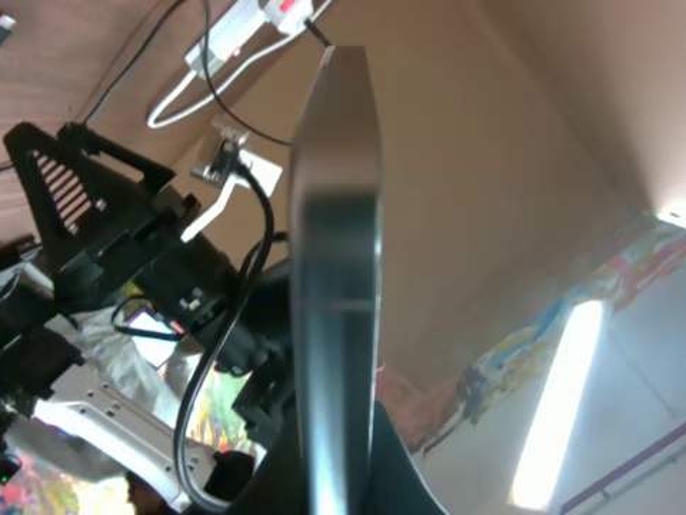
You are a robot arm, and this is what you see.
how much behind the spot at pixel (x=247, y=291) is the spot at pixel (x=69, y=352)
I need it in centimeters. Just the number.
20.8
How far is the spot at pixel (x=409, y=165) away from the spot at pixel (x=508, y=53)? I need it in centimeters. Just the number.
27.4
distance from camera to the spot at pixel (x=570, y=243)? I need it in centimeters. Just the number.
100.0
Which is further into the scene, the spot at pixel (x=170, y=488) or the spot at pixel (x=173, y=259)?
spot at pixel (x=170, y=488)
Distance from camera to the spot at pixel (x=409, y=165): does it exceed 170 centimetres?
no
